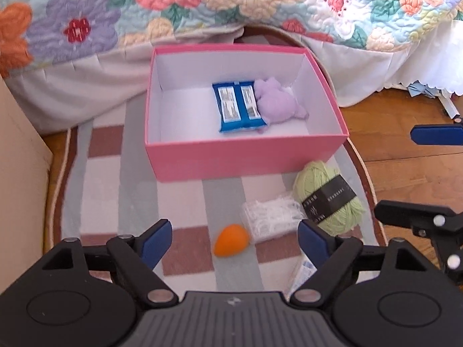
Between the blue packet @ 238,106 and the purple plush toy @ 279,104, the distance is 74 mm.
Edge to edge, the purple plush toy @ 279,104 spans 74 mm.
